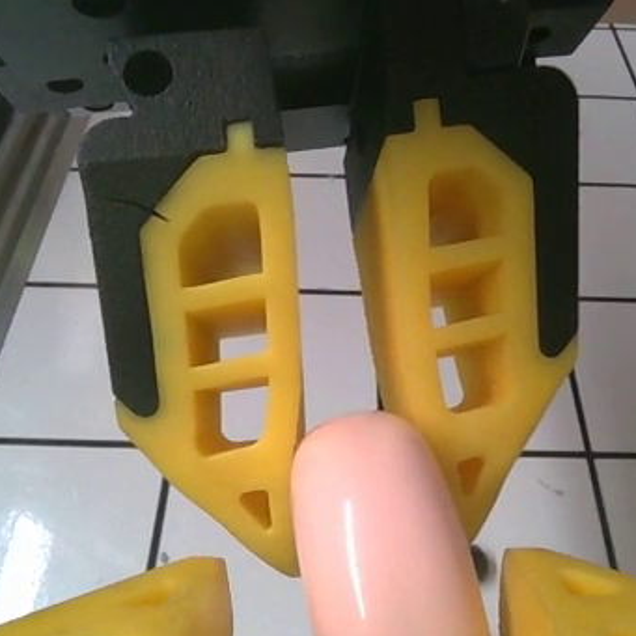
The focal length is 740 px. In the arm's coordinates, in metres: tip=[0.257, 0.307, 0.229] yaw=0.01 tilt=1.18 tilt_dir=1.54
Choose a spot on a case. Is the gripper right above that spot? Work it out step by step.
Case: at (394, 612)
Going straight down, the gripper lands at: (362, 592)
Error right in the image ≈ 0.002 m
Error up in the image ≈ -0.007 m
Image right, in the arm's axes = (cos(yaw), sin(yaw)) = (cos(0.01), sin(0.01)) = (1.000, 0.010)
Image up, in the arm's axes = (-sin(yaw), cos(yaw)) = (-0.010, 1.000)
Move = error right × image right + error up × image up = 0.002 × (1.000, 0.010) + (-0.007) × (-0.010, 1.000) = (0.002, -0.007) m
Goal = tip + move = (0.257, 0.307) + (0.002, -0.007) = (0.259, 0.300) m
Length of the move = √(0.002² + (-0.007)²) = 0.007 m
Lined up (within 0.02 m)? 0.007 < 0.02, so yes
